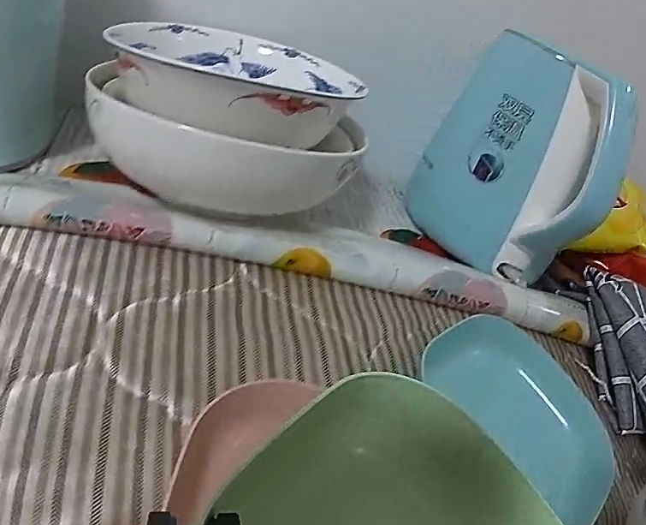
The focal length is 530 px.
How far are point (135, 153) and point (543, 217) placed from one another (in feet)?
0.942

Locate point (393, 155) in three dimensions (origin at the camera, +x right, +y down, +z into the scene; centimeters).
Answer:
(7.3, -10.8, 52.2)

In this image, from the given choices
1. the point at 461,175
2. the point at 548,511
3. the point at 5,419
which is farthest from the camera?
the point at 461,175

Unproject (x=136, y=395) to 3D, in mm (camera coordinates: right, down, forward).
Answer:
(-84, 59, 222)

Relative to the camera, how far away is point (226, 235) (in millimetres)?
309

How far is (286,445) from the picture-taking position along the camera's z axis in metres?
0.141

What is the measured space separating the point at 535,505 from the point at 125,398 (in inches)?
6.99

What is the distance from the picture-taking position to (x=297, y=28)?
42.9 centimetres

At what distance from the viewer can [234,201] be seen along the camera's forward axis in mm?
303

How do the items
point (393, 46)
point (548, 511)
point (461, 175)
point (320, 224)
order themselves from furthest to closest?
point (393, 46)
point (461, 175)
point (320, 224)
point (548, 511)

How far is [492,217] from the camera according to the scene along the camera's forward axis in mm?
404

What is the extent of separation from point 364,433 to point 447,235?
290 mm

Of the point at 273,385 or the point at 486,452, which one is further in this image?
the point at 273,385

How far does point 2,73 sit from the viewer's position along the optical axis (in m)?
0.275

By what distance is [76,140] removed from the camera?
0.375 metres

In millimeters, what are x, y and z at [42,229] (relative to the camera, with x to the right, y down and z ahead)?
(-159, -26, 275)

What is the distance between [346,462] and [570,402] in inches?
9.29

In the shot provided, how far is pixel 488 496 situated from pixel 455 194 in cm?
28.9

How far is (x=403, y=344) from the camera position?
0.327m

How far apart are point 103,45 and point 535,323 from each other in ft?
1.349

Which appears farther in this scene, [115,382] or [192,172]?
[192,172]

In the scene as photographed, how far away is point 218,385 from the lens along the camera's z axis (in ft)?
0.802

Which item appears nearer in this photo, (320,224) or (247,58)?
(320,224)
